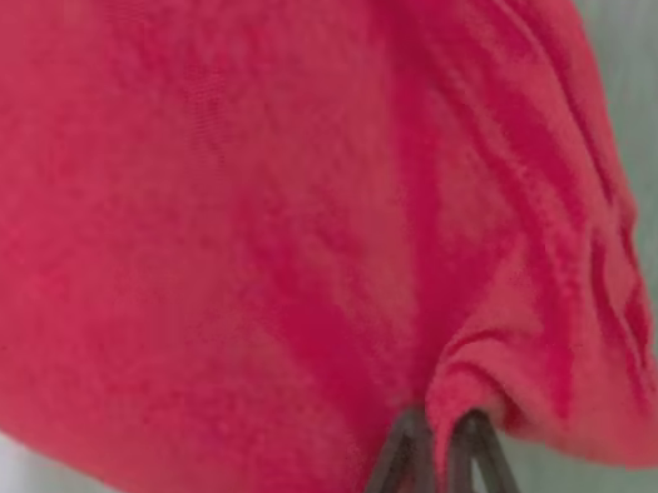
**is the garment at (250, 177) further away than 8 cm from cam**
Yep

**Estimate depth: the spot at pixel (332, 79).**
11.6 cm

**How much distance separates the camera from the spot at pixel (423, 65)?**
11.2 cm

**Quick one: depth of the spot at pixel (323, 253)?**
11.7 cm

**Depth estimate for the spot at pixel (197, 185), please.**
12.0 cm

